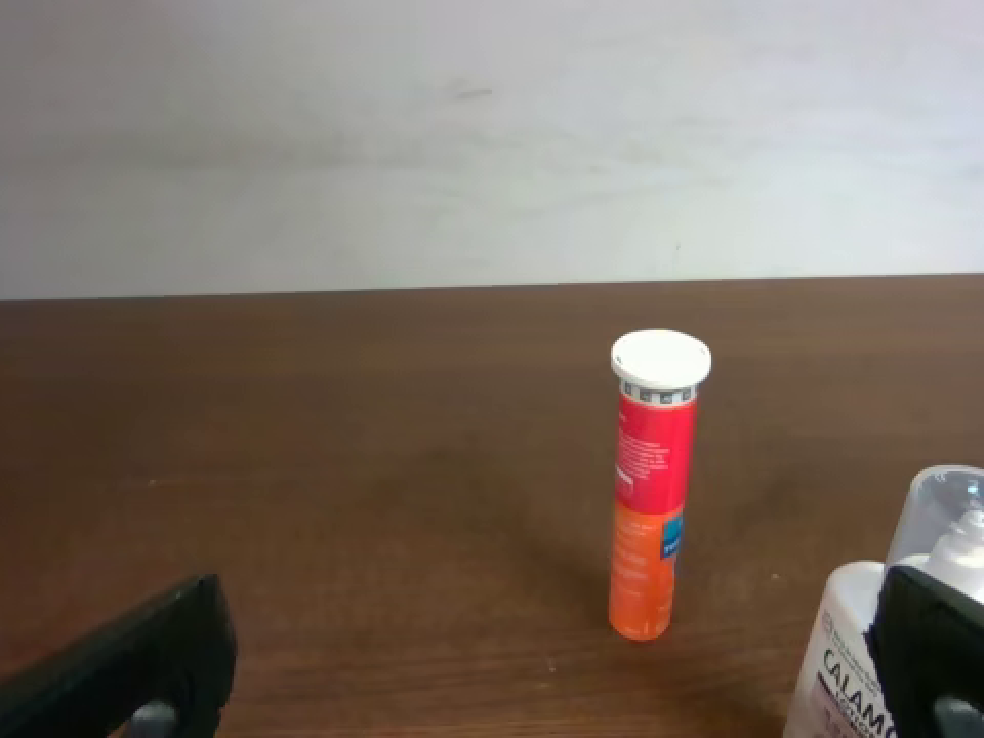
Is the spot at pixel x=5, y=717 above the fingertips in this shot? No.
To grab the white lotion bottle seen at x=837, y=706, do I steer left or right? Looks like right.
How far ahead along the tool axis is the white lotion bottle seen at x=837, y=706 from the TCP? About 68 mm along the axis.
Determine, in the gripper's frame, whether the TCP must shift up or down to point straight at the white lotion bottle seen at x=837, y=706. You'd move down.
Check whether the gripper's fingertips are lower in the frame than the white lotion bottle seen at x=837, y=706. No.
